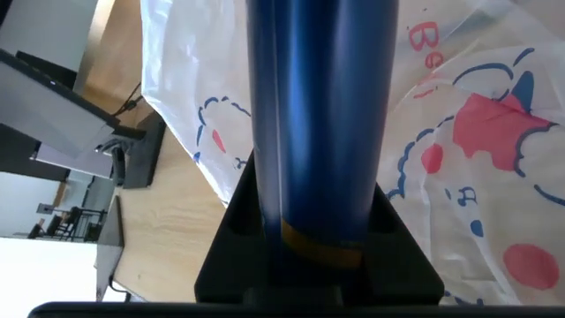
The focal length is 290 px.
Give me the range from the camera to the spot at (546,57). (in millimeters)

122 millimeters

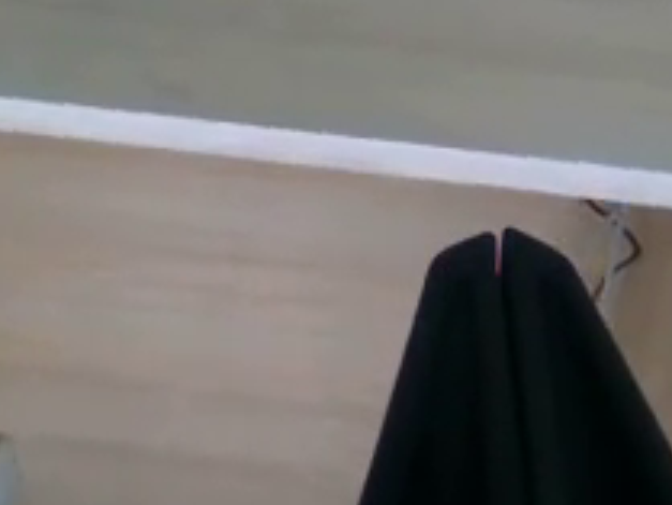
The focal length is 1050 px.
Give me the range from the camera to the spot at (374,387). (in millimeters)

1235 millimeters

